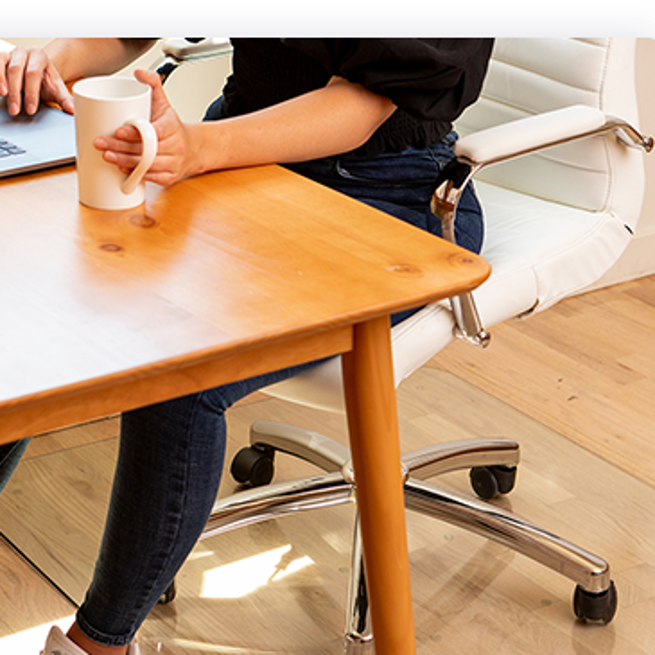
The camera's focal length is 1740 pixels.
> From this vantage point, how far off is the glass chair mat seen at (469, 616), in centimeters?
Around 226.1 cm.
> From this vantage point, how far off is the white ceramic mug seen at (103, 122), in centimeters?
Around 163.0 cm.
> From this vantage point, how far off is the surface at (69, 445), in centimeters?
Around 267.1 cm.
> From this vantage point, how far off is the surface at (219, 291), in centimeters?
Around 149.3 cm.
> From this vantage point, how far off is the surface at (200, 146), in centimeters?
Around 171.9 cm.
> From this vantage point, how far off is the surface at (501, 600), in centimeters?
Around 229.5 cm.
